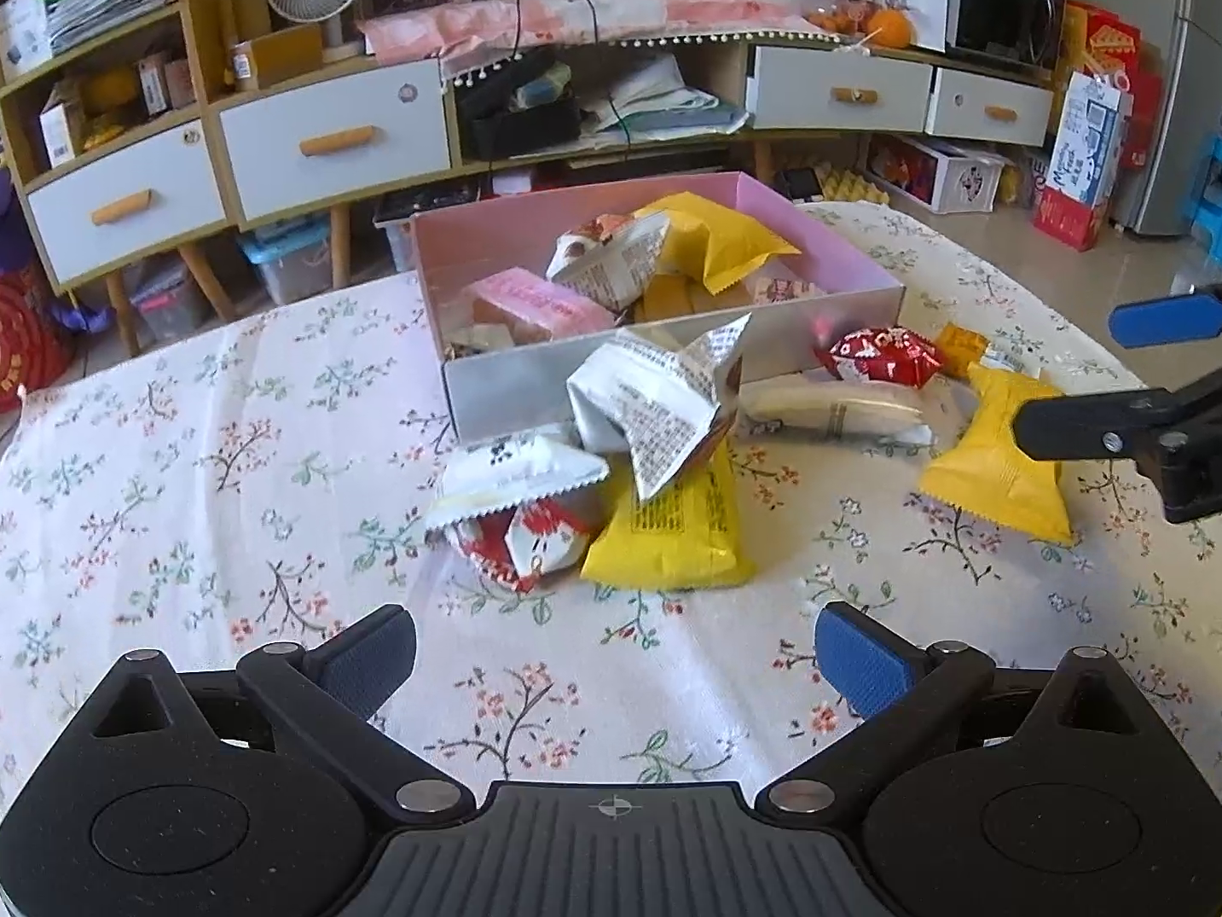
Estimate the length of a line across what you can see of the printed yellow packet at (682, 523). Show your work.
Actual size ≈ 5.4 cm
Endpoints: (596, 540), (738, 512)
Size in pixels = √((738 − 596)² + (540 − 512)²) = 145 px
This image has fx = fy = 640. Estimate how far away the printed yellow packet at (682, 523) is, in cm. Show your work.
Distance = focal length × actual size ÷ size in pixels = 640 × 5.4 ÷ 145 = 23.8 cm
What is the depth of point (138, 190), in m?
0.75
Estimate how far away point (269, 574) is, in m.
0.24
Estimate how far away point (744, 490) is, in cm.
27.3
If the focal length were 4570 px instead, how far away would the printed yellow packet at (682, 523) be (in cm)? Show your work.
Distance = focal length × actual size ÷ size in pixels = 4570 × 5.4 ÷ 145 = 170.2 cm
